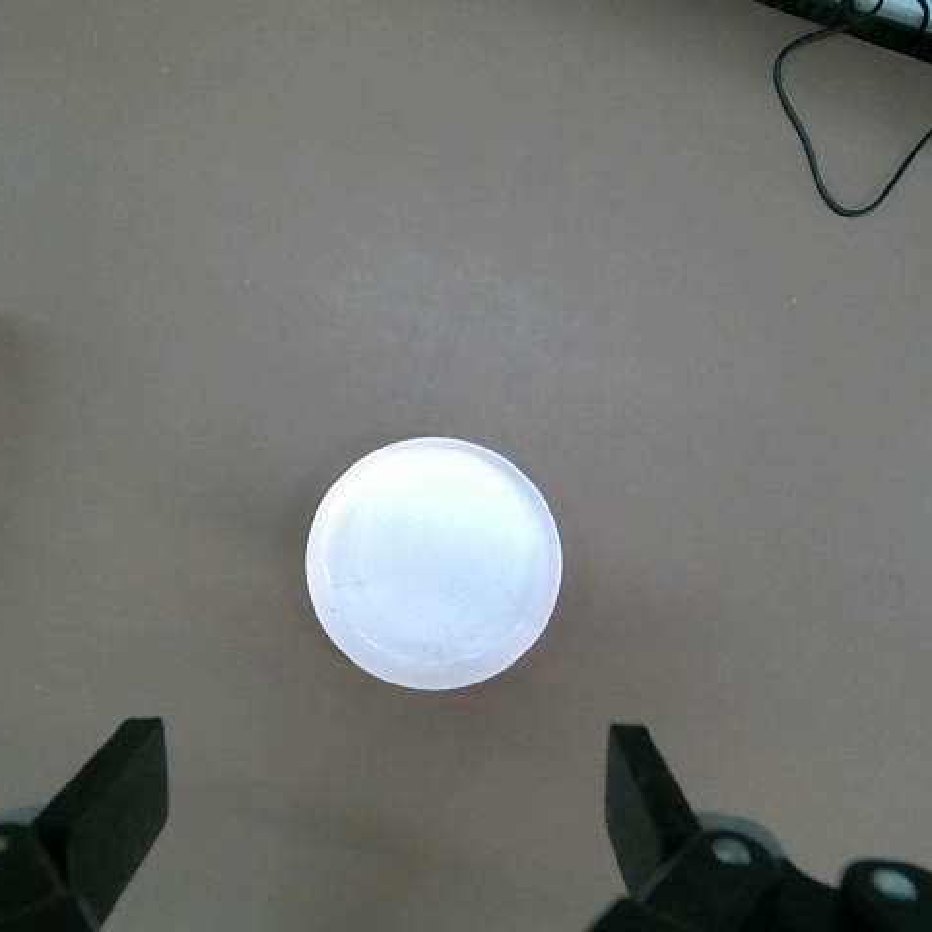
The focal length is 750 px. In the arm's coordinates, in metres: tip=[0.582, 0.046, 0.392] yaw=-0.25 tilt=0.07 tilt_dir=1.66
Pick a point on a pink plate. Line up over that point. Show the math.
Pink plate: at (433, 564)
Spot straight below the gripper: (437, 525)
Gap right in the image ≈ -0.004 m
Gap up in the image ≈ -0.029 m
Image right, in the arm's axes = (cos(yaw), sin(yaw)) = (cos(-0.25), sin(-0.25)) = (0.969, -0.247)
Image up, in the arm's axes = (-sin(yaw), cos(yaw)) = (0.247, 0.969)
Move = gap right × image right + gap up × image up = -0.004 × (0.969, -0.247) + (-0.029) × (0.247, 0.969) = (-0.011, -0.027) m
Goal = tip + move = (0.582, 0.046) + (-0.011, -0.027) = (0.571, 0.019) m
Length of the move = √((-0.011)² + (-0.027)²) = 0.029 m
Lined up before the move (within 0.02 m)? 0.029 ≥ 0.02, so no
